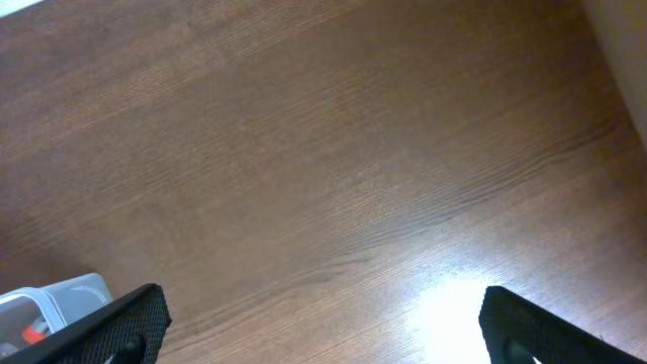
Input: Depth estimate for the surface at (507, 86), please. Use a full sentence.
Output: From the lens, the surface at (507, 86) is about 397 millimetres away.
Input: I want to know how far the surface at (16, 274) is from the camera. Use a full sentence.
Output: The surface at (16, 274) appears at a camera distance of 357 millimetres.
Input: Quick check: how far is the surface at (292, 109) from the surface at (409, 183)? Use a full sentence.
Output: The distance of the surface at (292, 109) from the surface at (409, 183) is about 162 millimetres.
Input: Quick one: depth of the surface at (233, 113)? Use a full sentence.
Output: By my estimate, the surface at (233, 113) is 375 millimetres from the camera.
